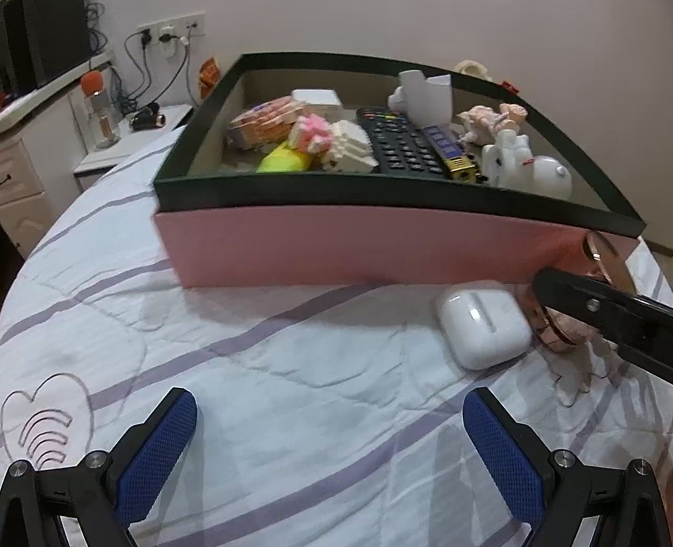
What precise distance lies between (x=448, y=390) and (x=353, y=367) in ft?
0.14

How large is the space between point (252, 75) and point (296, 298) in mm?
244

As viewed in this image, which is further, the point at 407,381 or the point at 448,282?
the point at 448,282

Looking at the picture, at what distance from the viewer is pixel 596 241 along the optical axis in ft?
0.43

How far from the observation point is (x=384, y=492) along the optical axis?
95 mm

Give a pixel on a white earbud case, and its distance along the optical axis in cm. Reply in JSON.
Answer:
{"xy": [484, 322], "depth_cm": 12.8}

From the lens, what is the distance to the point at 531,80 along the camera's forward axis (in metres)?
0.91

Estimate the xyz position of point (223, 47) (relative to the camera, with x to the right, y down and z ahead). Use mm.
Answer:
(-364, -761, 835)

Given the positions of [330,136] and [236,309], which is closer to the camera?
[236,309]

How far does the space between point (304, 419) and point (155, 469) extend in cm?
5.8

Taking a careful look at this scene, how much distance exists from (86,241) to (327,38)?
3.376 ft

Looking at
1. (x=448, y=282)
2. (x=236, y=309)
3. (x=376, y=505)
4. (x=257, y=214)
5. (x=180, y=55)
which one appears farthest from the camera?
(x=180, y=55)

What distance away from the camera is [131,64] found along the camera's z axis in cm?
79.1

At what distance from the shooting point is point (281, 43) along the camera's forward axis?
0.85 m

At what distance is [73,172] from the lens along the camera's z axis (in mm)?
709

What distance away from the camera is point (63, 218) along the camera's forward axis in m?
0.17

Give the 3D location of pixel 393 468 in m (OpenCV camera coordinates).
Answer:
(0.022, 0.071, 0.101)

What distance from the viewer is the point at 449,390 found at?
124mm
